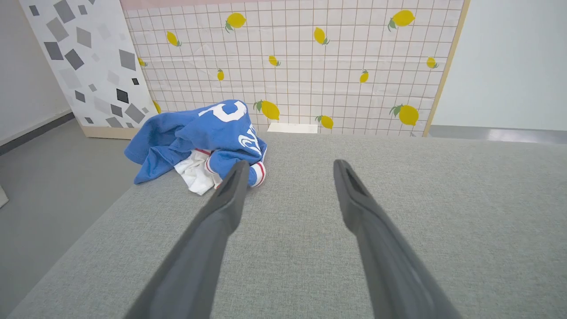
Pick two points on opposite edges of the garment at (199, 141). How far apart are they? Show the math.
Physical span: about 22.4 cm
Endpoints: (132, 140), (265, 143)
Span in the image = sqrt((265 - 132)^2 + (143 - 140)^2) = 133 px
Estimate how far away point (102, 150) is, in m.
1.113
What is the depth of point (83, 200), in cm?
82.1
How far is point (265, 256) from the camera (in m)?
0.223
